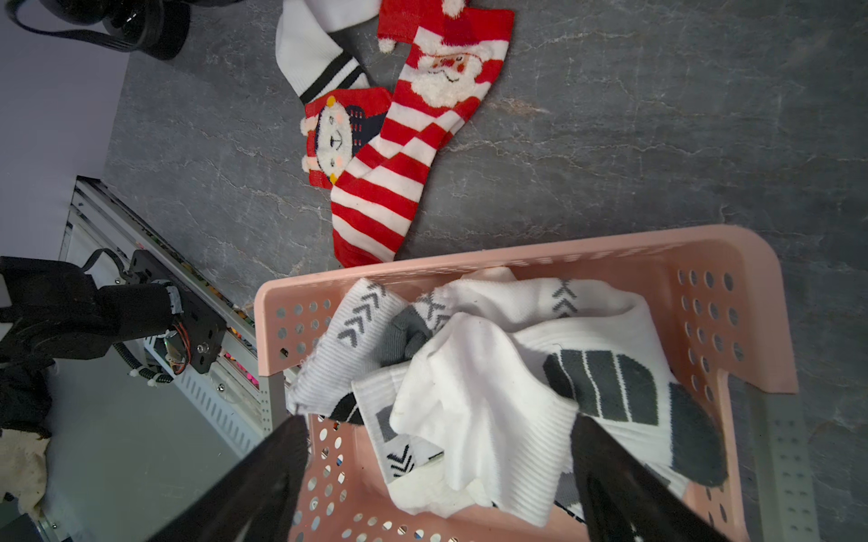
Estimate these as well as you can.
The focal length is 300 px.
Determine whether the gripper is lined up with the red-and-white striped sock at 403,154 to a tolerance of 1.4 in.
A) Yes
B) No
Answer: B
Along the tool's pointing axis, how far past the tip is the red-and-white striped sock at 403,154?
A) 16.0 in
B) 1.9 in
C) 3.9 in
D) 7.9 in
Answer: D
